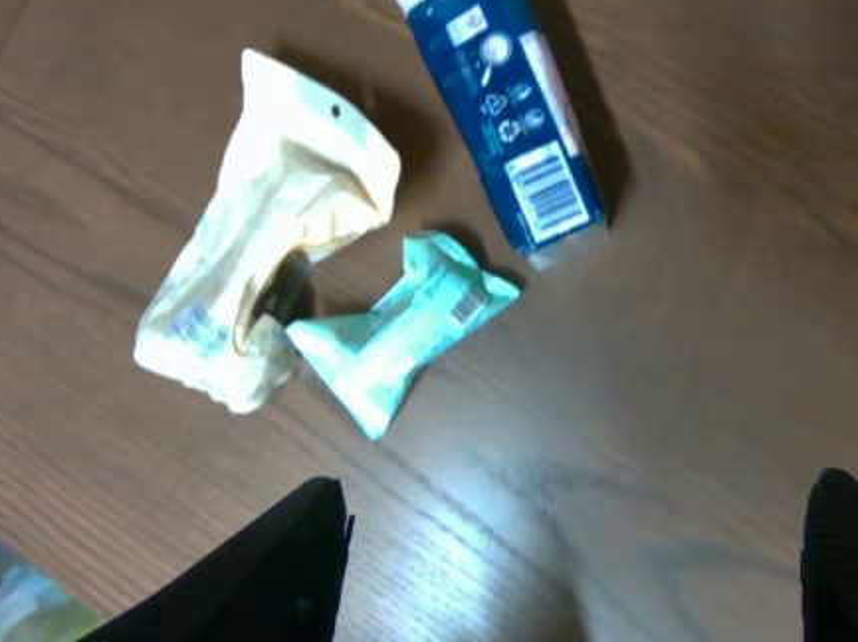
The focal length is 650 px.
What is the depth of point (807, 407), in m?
0.381
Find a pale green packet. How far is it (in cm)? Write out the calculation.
Location: (365, 351)
Opposite edges: (329, 386), (464, 249)
Span in the image = sqrt((464 - 329)^2 + (386 - 249)^2) = 192 px
Actual span: about 11.6 cm
Depth = focal length * actual span / span in the image = 650 * 11.6 / 192 = 39.3 cm
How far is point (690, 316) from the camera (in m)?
0.395
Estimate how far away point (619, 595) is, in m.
0.389
